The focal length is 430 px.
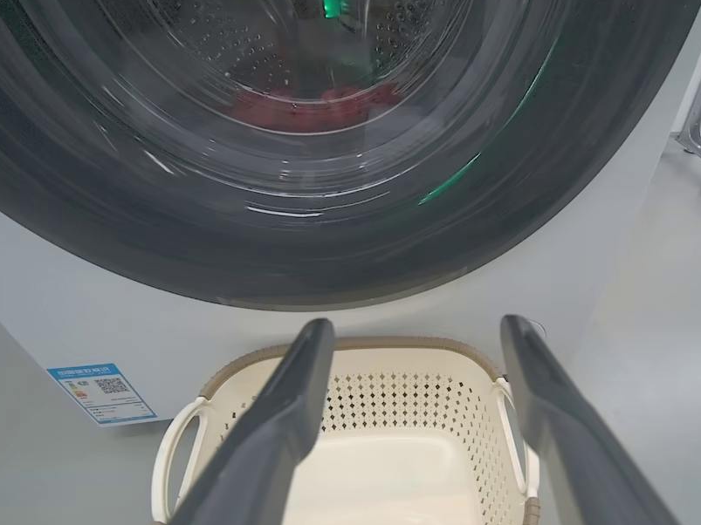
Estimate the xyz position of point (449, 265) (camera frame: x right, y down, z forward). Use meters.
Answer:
(0.075, 0.002, 0.317)

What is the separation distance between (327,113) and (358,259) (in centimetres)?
11.4

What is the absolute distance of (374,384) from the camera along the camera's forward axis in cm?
43.1

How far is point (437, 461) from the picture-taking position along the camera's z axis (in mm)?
428

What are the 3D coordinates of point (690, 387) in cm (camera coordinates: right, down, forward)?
(47.9, 17.7, 52.7)

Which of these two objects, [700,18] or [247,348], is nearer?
[700,18]

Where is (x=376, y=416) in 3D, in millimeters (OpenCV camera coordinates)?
(29, 167, 454)

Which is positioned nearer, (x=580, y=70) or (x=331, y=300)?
(x=580, y=70)

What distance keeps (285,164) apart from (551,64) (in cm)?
19.6

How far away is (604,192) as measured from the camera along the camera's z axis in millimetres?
315

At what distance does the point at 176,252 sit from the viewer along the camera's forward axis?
32.8 cm

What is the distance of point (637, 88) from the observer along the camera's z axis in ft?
0.768

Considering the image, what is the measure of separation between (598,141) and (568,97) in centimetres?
3.4

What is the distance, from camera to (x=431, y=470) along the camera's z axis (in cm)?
42.5

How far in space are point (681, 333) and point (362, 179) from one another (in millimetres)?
611

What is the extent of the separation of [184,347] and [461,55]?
0.347 metres

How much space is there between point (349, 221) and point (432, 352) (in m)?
0.157

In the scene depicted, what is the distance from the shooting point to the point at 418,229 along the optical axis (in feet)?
1.040

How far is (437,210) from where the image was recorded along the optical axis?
310 millimetres

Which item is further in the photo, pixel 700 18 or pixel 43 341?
pixel 43 341

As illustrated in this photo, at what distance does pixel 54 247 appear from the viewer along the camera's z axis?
1.121 ft
